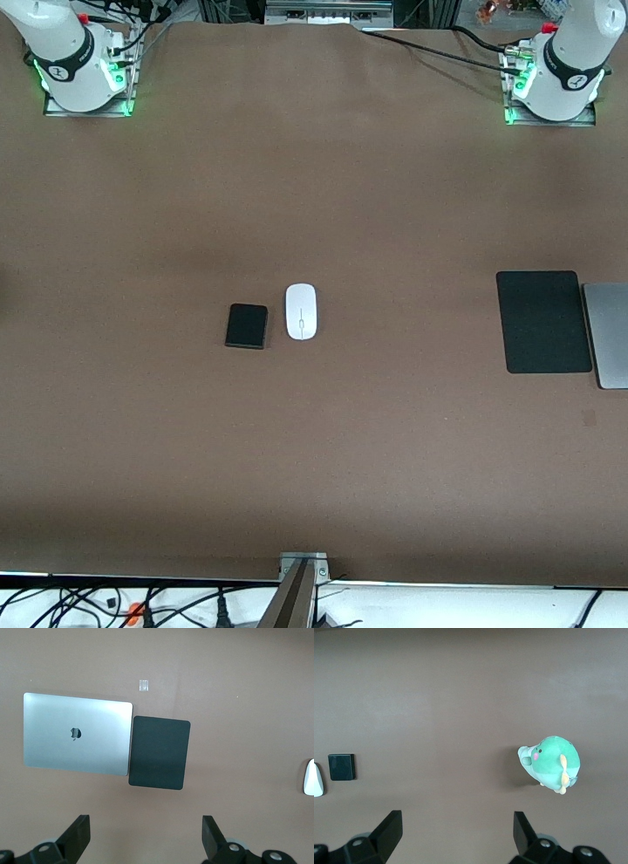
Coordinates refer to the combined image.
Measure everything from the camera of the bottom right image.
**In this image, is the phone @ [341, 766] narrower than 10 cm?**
yes

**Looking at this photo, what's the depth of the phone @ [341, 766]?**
59.1 cm

